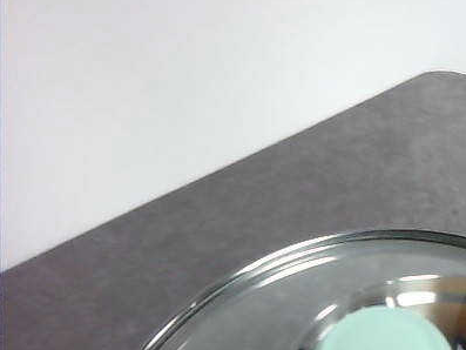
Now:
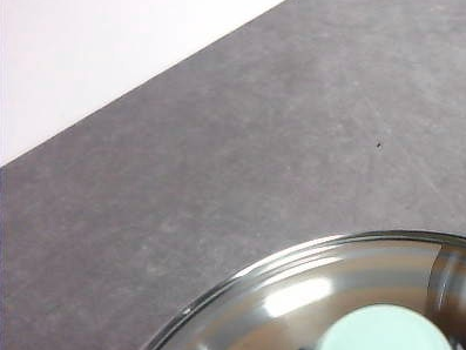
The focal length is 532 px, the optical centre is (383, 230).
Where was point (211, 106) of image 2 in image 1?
[325, 166]
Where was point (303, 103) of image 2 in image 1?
[397, 173]
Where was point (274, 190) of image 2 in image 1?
hidden
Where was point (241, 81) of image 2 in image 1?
[349, 150]
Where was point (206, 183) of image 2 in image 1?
[318, 225]
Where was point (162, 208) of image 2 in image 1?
[284, 239]
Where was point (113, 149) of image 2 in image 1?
[249, 191]
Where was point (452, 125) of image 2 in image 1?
out of view
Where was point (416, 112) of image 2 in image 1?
out of view
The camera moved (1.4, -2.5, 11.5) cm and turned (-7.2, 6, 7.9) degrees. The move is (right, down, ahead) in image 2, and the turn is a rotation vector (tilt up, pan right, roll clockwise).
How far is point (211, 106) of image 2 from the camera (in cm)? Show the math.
Match in image 1: (325, 166)
Lens distortion: small
Without the rotation = (325, 166) rotated by (7.2, -6, -7.9) degrees = (252, 108)
Shift in x = 252 - 211 = 41 px
Pixels from centre = 252 - 383 = -131 px
Depth = (focal length × move right - pixels from centre × move ahead) / shift = (532 × 1.4 - (-131) × 11.5) / 41 = (744.8 - (-1506.5)) / 41 = 2251.3 / 41 = 54.9 cm
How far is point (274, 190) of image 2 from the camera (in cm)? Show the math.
Match in image 1: hidden, so can't triangulate
Depth ≈ 44.3 cm
